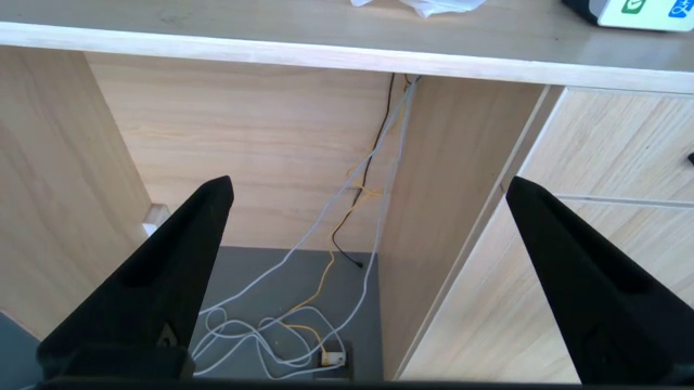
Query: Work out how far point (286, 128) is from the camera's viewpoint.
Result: Roughly 92.9 cm.
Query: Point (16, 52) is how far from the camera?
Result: It's roughly 64.9 cm from the lens.
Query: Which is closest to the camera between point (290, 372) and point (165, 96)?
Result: Should be point (165, 96).
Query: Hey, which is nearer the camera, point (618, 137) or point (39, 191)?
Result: Point (618, 137), it seems.
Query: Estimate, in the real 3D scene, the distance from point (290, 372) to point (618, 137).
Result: Somewhere around 99.6 cm.
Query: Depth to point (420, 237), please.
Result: Roughly 72.9 cm from the viewpoint.
